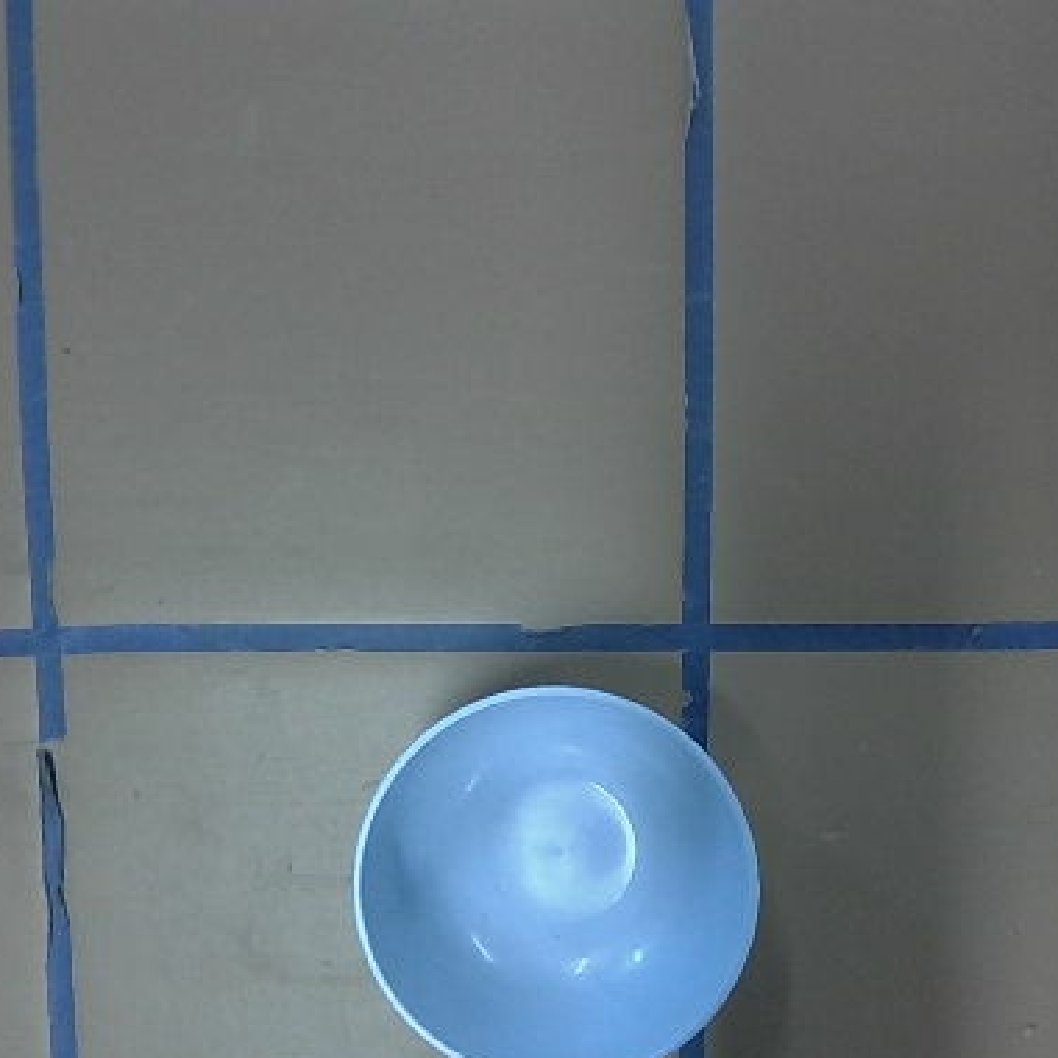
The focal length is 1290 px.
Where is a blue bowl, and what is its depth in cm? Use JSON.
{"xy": [555, 861], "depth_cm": 48.7}
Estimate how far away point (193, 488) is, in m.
0.477
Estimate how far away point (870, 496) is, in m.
0.466
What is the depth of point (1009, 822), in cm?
47.7
